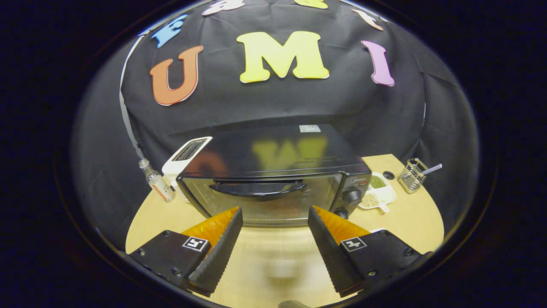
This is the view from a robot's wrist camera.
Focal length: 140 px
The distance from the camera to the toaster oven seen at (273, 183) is 186 millimetres.
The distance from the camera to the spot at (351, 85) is 449 millimetres.
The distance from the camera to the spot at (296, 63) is 417 millimetres.
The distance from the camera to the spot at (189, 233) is 75 millimetres.
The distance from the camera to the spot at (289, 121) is 528 millimetres.
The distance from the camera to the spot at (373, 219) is 259 millimetres.
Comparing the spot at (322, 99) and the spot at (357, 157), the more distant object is the spot at (322, 99).
